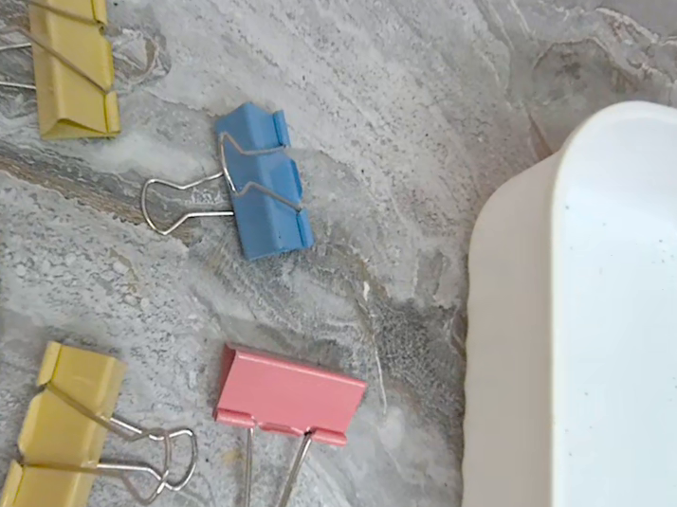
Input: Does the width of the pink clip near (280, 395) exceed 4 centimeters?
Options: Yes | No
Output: No
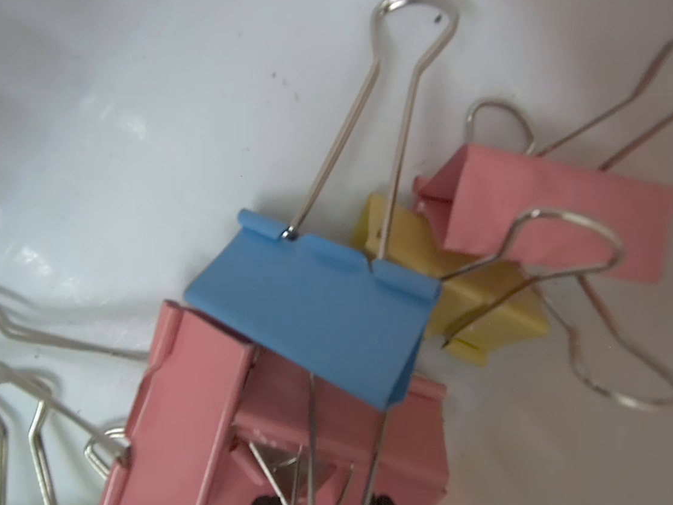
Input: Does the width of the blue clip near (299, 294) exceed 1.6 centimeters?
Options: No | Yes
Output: Yes
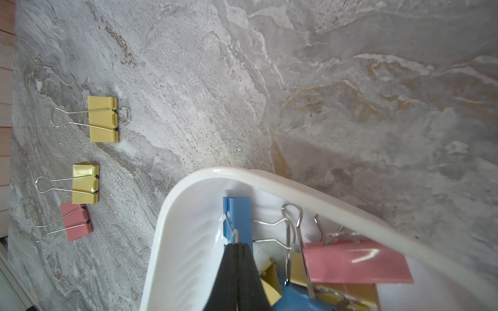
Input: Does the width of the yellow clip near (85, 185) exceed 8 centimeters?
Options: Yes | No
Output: No
